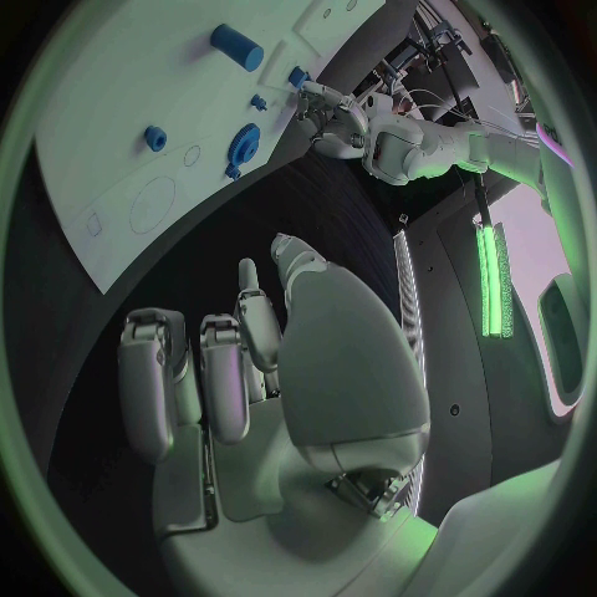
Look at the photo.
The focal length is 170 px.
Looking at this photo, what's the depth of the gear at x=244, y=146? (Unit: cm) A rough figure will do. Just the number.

20

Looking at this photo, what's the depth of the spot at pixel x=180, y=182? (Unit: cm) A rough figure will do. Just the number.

15

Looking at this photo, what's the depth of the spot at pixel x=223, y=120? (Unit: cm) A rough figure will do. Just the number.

14

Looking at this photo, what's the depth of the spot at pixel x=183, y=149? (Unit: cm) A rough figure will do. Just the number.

12

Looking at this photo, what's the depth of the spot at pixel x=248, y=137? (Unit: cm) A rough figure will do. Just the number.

19

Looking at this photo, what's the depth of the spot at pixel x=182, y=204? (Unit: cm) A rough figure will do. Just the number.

18

